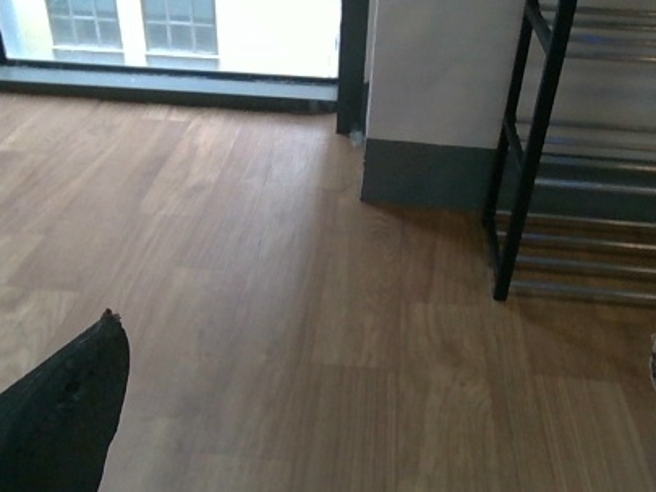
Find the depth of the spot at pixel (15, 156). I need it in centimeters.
approximately 120 cm
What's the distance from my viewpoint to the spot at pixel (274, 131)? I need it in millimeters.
approximately 1298 mm
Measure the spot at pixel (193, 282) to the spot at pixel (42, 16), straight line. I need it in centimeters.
approximately 112 cm
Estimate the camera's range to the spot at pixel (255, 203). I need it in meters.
approximately 1.07 m
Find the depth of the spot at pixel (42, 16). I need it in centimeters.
approximately 162 cm
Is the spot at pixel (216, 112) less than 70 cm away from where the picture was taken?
no
